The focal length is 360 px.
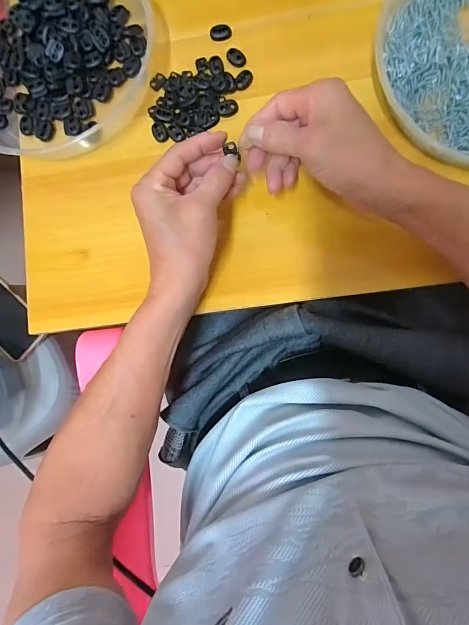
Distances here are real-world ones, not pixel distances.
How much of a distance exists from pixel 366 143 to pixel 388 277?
0.139 metres

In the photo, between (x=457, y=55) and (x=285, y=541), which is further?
(x=457, y=55)

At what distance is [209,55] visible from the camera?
15.15 inches

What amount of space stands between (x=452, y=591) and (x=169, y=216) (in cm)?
28.6

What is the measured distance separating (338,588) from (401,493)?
0.238 feet

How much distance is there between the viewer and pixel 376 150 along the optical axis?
0.863 ft

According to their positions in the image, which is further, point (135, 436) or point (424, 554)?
point (135, 436)

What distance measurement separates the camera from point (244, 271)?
36.4 centimetres

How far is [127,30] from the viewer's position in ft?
1.289

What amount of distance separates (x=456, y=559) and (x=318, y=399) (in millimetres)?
145

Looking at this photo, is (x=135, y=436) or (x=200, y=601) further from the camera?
(x=135, y=436)

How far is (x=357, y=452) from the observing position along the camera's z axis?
27.9 centimetres

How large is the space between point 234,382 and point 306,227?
0.175 metres

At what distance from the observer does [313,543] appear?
8.72 inches

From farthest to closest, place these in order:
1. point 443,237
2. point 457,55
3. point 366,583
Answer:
point 457,55, point 443,237, point 366,583

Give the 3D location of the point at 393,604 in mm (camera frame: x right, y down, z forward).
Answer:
(74, 137, 171)

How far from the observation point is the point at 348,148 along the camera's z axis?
0.266 m

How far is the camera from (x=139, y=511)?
366 millimetres

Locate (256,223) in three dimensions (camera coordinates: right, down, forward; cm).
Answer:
(2.2, -9.0, 36.6)

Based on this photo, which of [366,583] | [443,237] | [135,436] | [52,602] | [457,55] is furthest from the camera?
[457,55]

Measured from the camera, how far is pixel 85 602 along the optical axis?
235 millimetres

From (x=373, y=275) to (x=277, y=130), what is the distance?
0.164 metres

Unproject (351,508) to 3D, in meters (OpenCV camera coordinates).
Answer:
(0.075, 0.125, 0.233)
